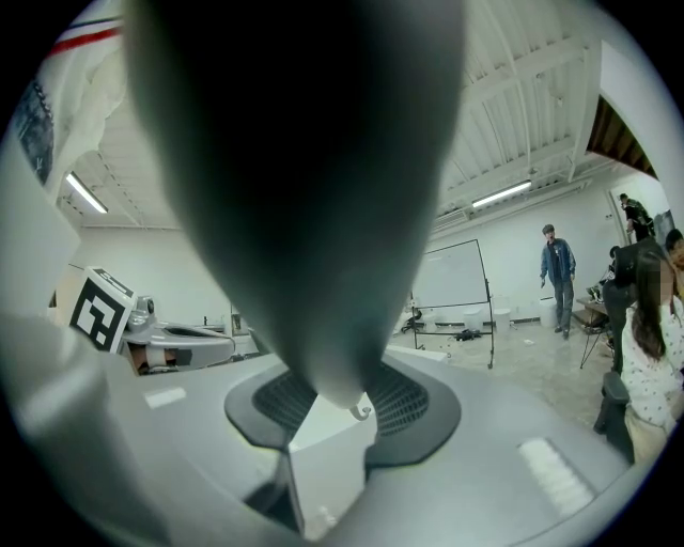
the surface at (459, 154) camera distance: 1.624 meters
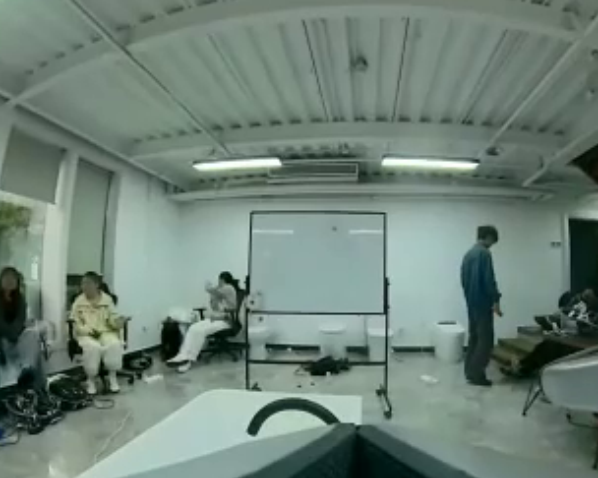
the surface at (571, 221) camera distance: 3.578 meters
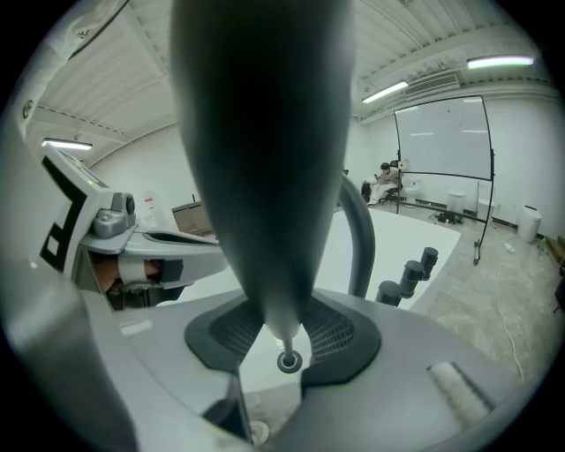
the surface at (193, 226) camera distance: 2.299 meters
